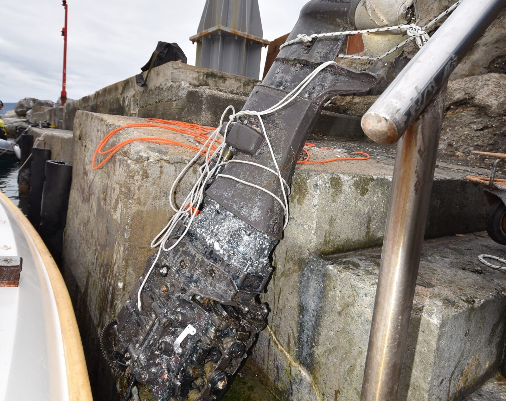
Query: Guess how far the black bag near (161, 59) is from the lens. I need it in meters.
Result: 3.34 m or so.
